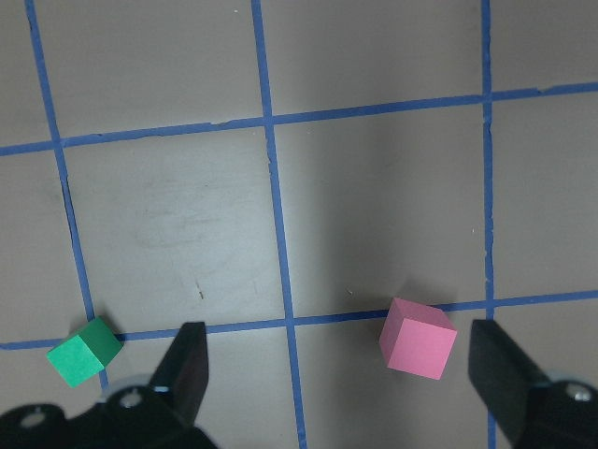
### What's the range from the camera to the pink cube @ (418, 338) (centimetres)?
45.6cm

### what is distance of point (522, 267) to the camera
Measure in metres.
0.502m

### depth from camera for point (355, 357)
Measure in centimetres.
52.6cm

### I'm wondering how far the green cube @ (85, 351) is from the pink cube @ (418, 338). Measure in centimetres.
35.7cm

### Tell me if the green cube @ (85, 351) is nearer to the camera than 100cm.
yep

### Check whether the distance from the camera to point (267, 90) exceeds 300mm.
yep

